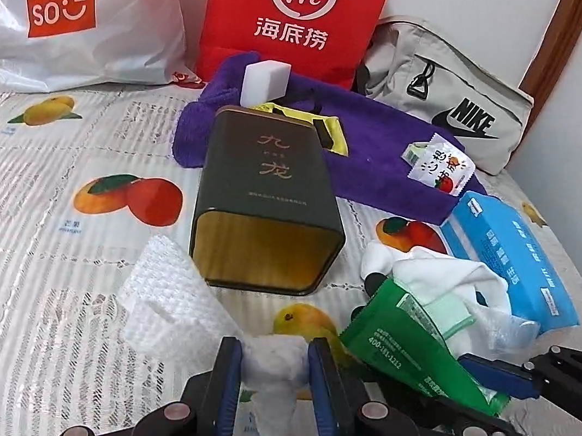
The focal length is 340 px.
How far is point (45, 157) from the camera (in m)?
0.232
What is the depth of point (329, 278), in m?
0.233
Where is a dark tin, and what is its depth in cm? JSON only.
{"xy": [263, 205], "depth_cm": 16.6}
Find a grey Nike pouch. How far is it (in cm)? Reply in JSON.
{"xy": [459, 102], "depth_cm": 41.7}
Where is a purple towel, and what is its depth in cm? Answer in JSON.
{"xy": [389, 156], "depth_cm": 38.0}
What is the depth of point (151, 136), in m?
0.286
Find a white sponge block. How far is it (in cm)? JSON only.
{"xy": [267, 80], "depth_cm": 31.9}
